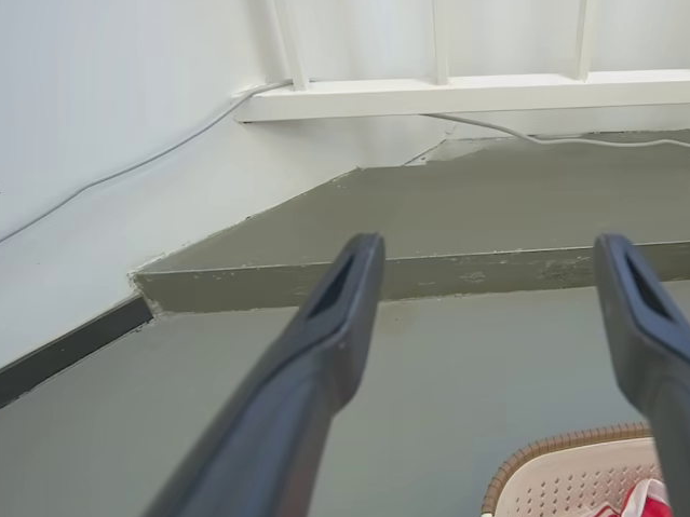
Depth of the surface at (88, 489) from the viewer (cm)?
62.6cm.

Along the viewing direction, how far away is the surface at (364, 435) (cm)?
60.2cm.

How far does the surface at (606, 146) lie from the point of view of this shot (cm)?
84.6cm.

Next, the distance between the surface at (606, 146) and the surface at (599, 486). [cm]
62.4cm.

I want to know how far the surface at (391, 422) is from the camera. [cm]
60.7cm.

